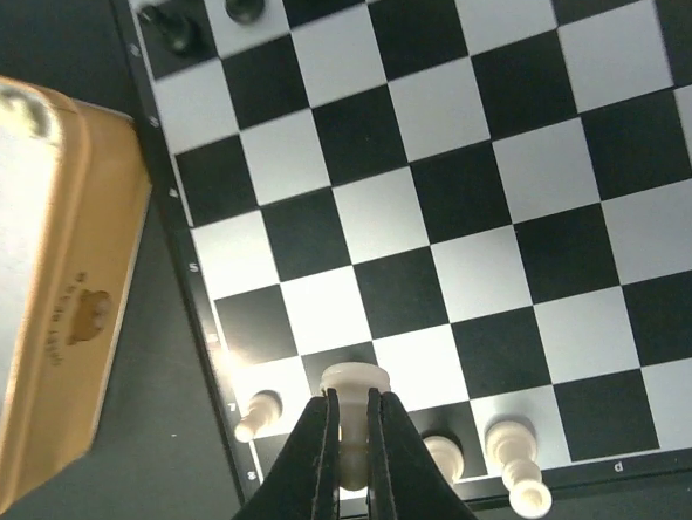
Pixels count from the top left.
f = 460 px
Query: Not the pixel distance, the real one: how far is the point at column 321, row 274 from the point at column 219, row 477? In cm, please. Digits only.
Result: 11.6
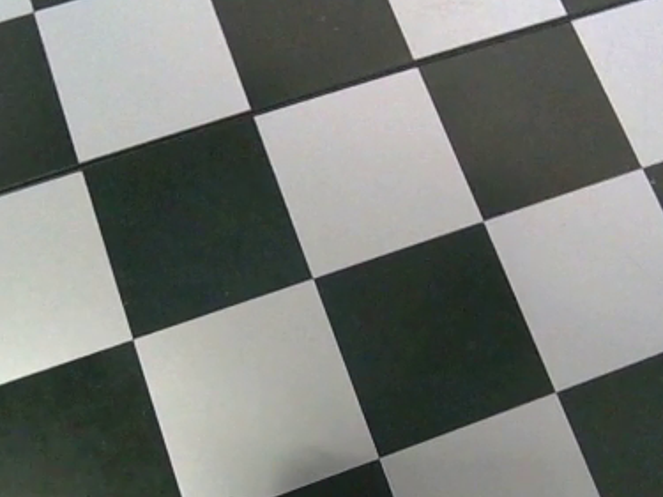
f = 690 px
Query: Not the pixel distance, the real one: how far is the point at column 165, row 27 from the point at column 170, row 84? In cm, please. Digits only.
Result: 1.2
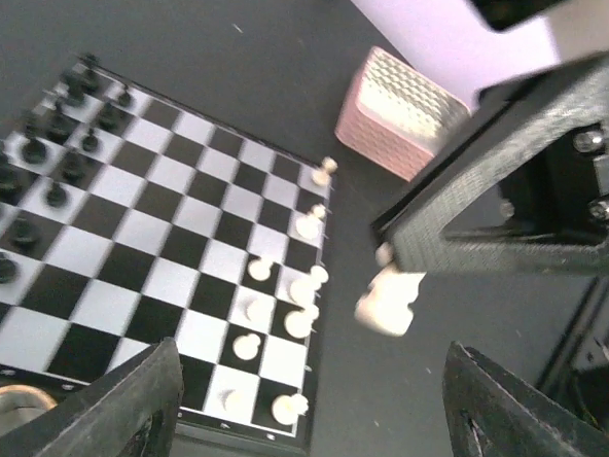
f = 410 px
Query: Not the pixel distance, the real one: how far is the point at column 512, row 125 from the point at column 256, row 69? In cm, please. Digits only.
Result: 44.3
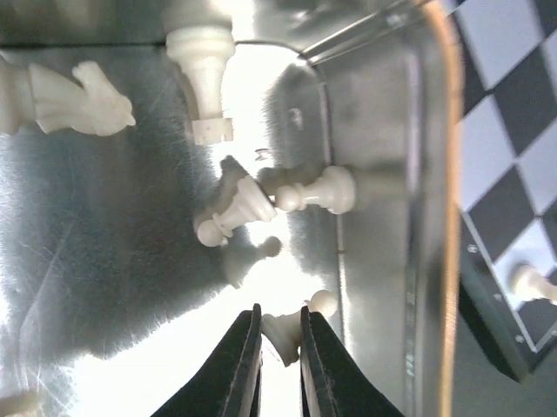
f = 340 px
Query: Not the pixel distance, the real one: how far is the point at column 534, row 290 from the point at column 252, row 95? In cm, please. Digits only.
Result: 15.0
